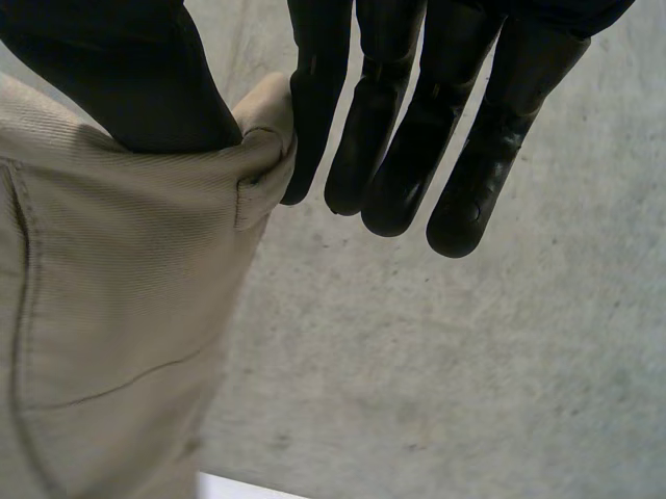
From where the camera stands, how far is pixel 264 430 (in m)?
0.647

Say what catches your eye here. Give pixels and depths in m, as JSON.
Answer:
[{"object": "grey wall", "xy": [416, 364], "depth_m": 0.644}]

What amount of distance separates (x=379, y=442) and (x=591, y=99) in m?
0.656

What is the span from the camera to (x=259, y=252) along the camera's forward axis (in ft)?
2.236

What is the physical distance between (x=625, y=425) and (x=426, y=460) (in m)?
0.306

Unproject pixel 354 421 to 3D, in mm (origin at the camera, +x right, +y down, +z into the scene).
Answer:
(39, 275, 640)

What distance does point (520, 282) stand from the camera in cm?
64.9

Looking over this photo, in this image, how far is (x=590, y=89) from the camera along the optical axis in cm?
67.5

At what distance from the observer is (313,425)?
64.3 centimetres

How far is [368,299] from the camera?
26.00 inches

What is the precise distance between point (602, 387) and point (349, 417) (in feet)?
1.284

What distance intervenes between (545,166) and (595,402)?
1.236ft

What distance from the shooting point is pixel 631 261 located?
25.24 inches

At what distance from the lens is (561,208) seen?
65.7 cm

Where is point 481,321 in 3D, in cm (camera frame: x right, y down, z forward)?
(24.0, 12.0, 64.6)
